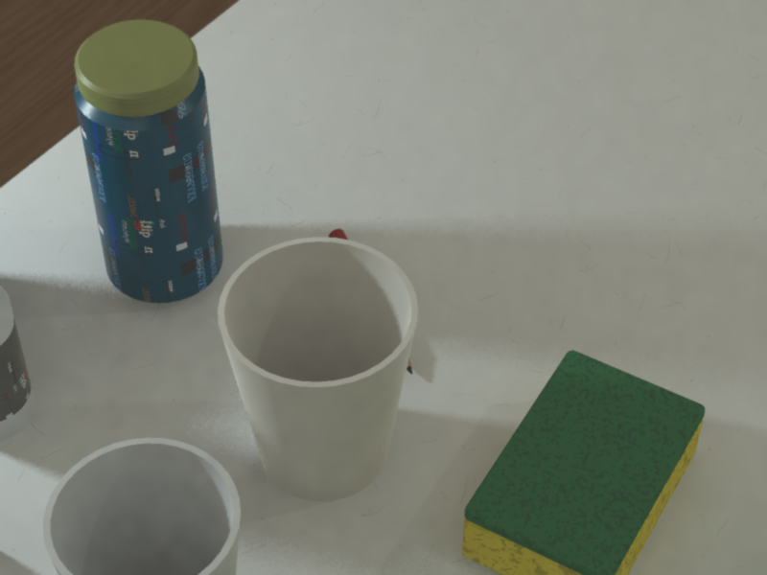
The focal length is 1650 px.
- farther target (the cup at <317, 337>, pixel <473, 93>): Pixel <473, 93>
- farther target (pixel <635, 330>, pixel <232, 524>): Pixel <635, 330>
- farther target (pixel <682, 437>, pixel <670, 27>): Pixel <670, 27>
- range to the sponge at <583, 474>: 30.3 inches
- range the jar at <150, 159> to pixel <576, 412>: 9.5 inches
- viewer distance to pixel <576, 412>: 31.3 inches
